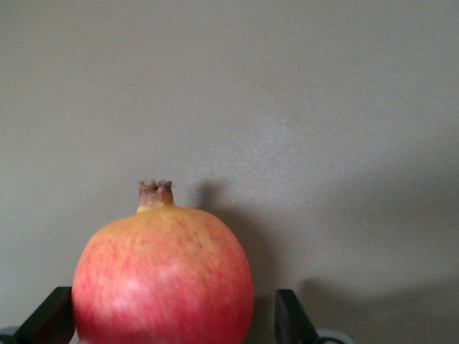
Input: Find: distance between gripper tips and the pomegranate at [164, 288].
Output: 4.8 centimeters away.
